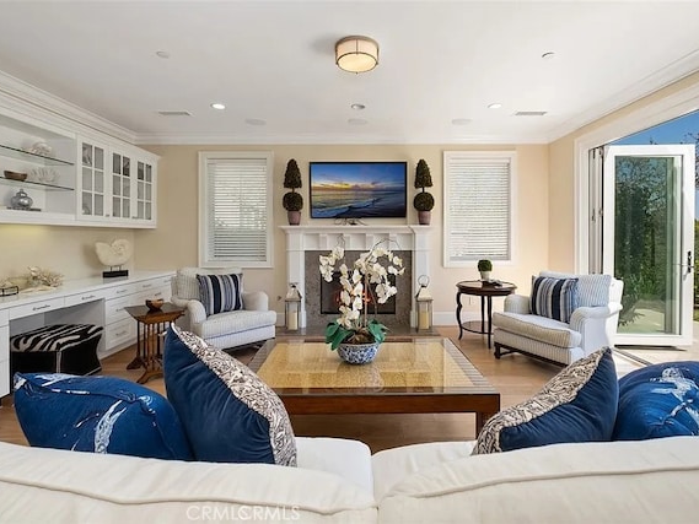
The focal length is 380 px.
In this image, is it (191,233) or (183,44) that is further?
(191,233)

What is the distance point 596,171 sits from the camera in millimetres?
4314

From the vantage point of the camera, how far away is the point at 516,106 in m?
3.92

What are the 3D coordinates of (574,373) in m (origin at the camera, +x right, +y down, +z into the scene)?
(0.56, 0.28, 0.93)

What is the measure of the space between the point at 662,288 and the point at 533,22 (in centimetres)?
316

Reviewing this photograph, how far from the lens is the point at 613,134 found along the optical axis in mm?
3888

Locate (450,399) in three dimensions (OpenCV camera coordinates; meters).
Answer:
(0.51, 0.69, 1.90)

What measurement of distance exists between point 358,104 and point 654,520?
4.00 metres

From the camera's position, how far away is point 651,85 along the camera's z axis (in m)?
3.26

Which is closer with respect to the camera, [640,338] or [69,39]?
[69,39]

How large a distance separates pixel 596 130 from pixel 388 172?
7.96ft

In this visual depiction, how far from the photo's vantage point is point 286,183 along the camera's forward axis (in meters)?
4.97

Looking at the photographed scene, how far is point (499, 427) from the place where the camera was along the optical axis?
2.57 ft

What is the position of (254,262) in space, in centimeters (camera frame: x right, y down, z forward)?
(-129, 0, 529)

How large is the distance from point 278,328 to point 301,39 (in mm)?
3454

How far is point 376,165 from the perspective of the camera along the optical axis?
511 cm

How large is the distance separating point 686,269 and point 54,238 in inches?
254

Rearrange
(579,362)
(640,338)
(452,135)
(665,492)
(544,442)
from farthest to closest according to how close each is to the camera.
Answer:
(452,135), (640,338), (579,362), (544,442), (665,492)

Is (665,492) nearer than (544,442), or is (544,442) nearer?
(665,492)

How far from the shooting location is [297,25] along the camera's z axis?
2.51 meters

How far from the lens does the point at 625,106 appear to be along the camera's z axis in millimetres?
3710

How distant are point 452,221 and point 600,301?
2.16 metres

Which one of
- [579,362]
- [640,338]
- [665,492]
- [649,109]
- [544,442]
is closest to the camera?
[665,492]
